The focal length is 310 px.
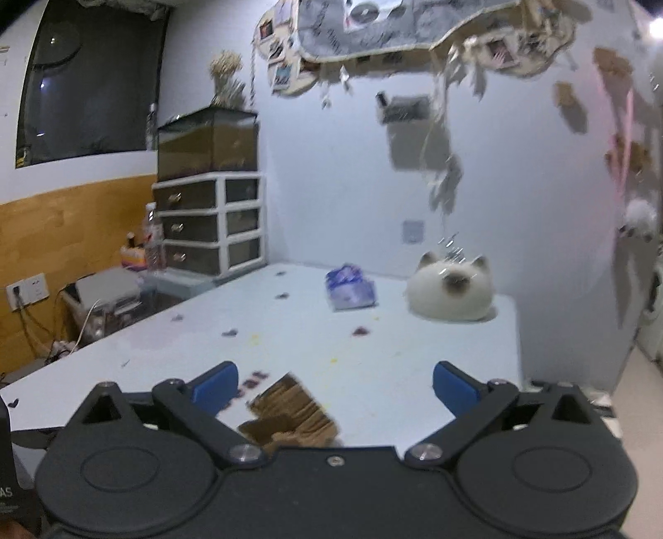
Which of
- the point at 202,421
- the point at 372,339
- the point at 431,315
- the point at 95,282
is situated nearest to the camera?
the point at 202,421

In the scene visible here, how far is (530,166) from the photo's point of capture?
57.0 centimetres

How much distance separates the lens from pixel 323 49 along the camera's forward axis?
2.220 feet

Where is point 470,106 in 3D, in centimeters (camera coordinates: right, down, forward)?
(31.2, -43.0, 59.0)

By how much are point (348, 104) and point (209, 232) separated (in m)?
0.516

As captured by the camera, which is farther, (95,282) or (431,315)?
(95,282)

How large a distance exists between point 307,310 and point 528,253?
53.1 cm

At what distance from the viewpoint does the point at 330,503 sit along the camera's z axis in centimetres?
4.3

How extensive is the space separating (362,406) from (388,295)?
37.8 cm

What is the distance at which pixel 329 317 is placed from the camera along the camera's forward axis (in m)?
0.600

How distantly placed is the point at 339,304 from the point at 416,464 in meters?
0.575

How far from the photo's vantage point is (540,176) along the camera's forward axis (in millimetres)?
564

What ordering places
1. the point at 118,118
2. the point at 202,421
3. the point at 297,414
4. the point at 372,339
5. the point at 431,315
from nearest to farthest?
the point at 202,421 → the point at 297,414 → the point at 372,339 → the point at 431,315 → the point at 118,118

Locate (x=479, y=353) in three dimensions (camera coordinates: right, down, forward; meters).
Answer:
(0.229, 0.106, 0.456)

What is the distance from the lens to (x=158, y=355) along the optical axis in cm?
45.1

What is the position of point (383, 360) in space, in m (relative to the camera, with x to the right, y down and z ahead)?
(0.069, 0.110, 0.454)

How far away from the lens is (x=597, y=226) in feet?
1.710

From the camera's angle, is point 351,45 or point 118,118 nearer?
point 351,45

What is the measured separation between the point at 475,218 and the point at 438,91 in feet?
1.076

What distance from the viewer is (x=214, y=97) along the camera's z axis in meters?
0.790

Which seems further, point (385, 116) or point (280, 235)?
point (280, 235)

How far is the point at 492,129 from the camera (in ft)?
1.922

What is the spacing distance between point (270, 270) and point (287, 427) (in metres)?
0.673
